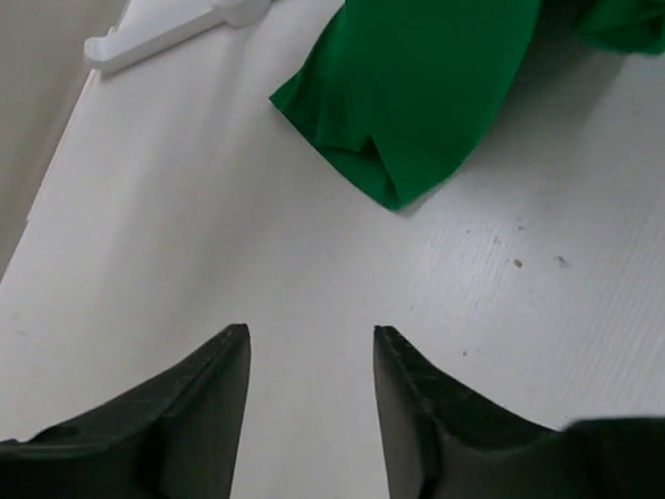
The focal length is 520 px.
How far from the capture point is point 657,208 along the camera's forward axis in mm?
324

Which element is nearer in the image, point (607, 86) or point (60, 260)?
point (607, 86)

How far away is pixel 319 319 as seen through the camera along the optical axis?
394 millimetres

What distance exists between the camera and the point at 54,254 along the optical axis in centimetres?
52.9

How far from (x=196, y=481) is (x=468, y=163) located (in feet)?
1.077

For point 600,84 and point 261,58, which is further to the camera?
point 261,58

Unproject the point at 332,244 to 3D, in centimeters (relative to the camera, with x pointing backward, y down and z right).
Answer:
(-40.6, -0.4, 0.0)

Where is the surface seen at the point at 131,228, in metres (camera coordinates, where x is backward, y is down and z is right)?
(-0.495, -0.020, -0.193)

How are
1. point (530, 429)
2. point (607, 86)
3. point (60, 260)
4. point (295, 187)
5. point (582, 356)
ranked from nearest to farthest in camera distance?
point (530, 429) → point (582, 356) → point (607, 86) → point (295, 187) → point (60, 260)

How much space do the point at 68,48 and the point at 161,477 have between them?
0.617 meters

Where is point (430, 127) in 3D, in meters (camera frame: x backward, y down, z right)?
(-0.363, -0.084, 0.067)

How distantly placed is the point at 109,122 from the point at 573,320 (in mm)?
479

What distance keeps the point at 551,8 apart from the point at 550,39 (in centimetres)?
2.5

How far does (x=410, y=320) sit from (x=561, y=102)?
185 mm

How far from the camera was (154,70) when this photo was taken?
0.538 m

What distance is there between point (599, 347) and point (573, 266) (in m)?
0.053

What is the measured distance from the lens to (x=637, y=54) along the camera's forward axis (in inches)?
13.94

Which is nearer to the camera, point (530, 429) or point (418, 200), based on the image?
point (530, 429)

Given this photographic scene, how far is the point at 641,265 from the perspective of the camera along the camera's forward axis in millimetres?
319

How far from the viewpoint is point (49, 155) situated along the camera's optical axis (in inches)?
22.73

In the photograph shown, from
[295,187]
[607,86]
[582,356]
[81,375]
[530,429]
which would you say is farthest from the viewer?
[81,375]

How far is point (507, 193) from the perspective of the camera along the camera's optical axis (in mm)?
364

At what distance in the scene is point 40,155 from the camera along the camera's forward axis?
1.895 ft
